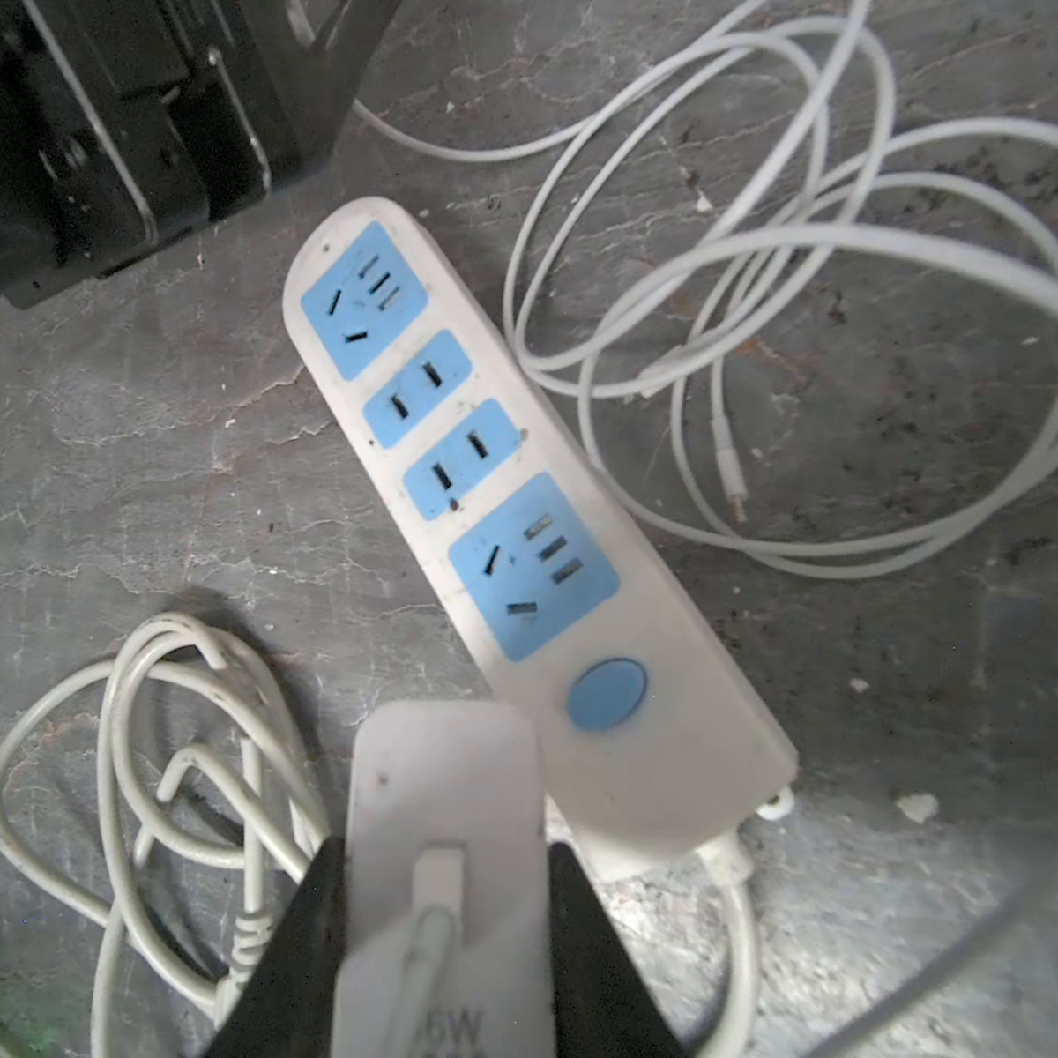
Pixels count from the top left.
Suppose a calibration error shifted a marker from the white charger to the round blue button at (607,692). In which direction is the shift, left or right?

right

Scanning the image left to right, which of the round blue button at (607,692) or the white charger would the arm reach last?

the round blue button

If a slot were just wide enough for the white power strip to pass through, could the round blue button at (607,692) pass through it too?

yes

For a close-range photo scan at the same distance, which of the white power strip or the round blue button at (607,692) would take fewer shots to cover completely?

the round blue button

